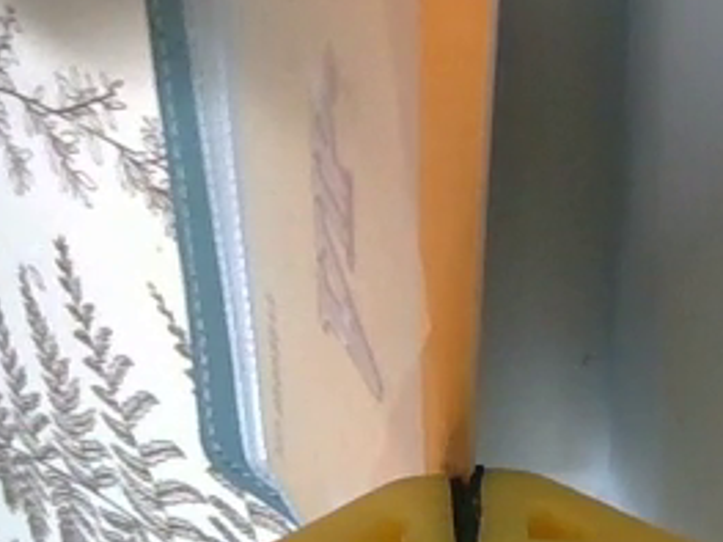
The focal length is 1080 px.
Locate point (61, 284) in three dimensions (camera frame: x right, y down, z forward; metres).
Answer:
(-0.053, 0.002, 0.198)

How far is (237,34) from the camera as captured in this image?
131mm

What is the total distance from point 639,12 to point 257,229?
0.065 metres

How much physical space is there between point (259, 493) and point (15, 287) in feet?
0.244

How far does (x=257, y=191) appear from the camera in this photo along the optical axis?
0.452 feet

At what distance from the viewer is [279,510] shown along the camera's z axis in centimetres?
16.6

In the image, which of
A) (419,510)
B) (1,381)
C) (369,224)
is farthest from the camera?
(1,381)

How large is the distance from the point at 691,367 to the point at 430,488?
0.086 feet

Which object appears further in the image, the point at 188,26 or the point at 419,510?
the point at 188,26

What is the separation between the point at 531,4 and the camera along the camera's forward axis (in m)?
0.100

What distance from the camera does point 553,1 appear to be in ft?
0.321

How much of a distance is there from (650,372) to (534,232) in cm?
1.8

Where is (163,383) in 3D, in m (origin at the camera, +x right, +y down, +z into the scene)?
(-0.032, 0.018, 0.181)

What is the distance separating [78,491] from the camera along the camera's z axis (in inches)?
8.65

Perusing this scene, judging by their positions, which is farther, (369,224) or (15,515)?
(15,515)

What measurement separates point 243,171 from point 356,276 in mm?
31

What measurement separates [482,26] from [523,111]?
2.5 centimetres

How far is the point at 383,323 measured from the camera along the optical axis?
11.2 cm

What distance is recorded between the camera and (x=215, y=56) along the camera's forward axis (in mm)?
139

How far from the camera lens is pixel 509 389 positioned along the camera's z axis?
0.377 feet

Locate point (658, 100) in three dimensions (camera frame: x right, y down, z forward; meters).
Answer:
(0.026, -0.015, 0.090)

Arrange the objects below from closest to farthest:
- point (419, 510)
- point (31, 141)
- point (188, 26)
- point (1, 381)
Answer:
1. point (419, 510)
2. point (188, 26)
3. point (31, 141)
4. point (1, 381)
